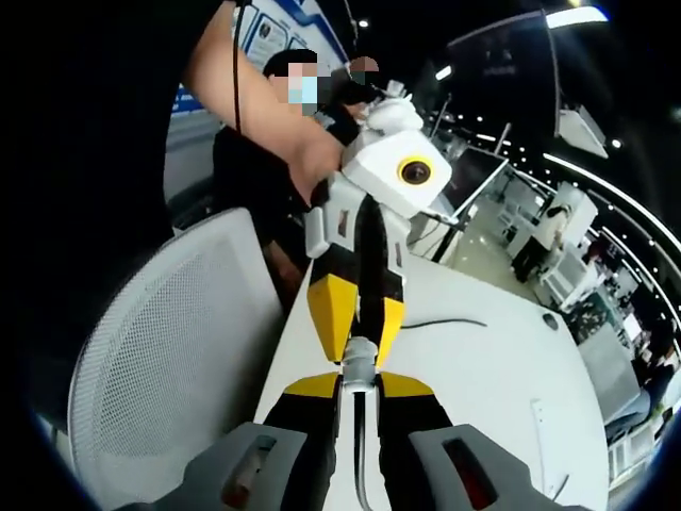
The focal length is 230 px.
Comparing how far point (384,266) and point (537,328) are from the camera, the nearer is point (384,266).
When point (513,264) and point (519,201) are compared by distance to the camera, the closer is point (513,264).
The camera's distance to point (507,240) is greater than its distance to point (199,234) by 3.33 m.
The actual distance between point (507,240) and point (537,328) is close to 3.84 m.
